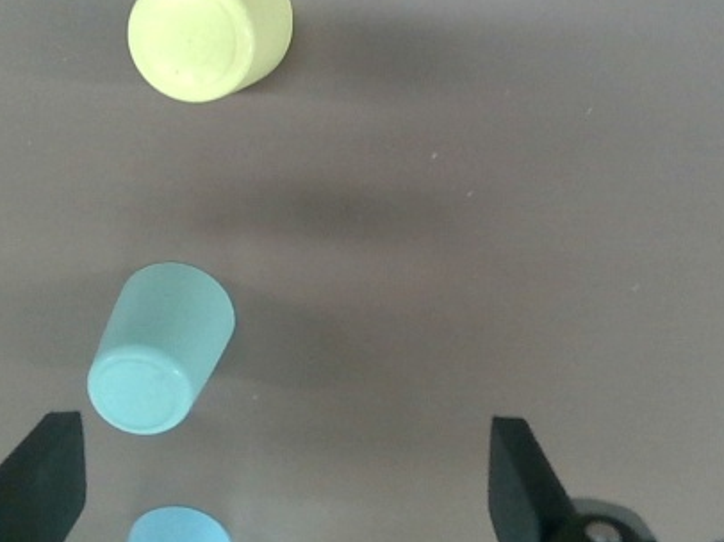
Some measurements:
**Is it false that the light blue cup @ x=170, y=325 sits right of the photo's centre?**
Yes.

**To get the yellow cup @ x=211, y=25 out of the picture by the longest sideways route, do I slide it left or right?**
Right.

